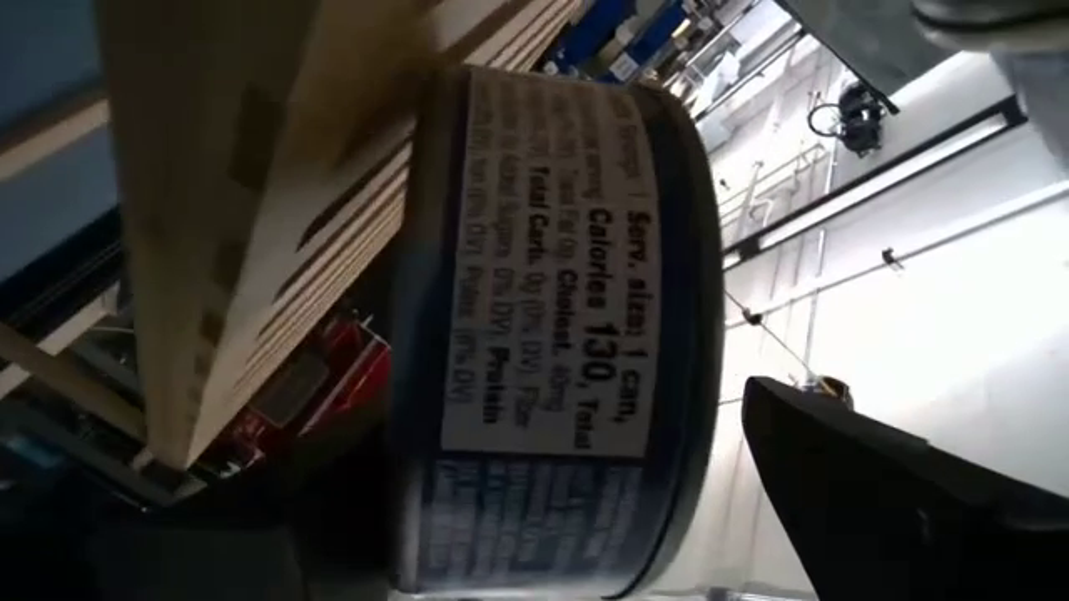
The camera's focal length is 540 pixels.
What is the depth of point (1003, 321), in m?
2.642
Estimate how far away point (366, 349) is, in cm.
329.4
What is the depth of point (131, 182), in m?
0.074
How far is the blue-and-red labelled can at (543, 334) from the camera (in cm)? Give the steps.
Real span: about 4.4 cm
Endpoints: (395, 328), (722, 342)
Span in the image = sqrt((722 - 395)^2 + (342 - 328)^2) = 327 px
Depth = focal length * real span / span in the image = 540 * 4.4 / 327 = 7.3 cm
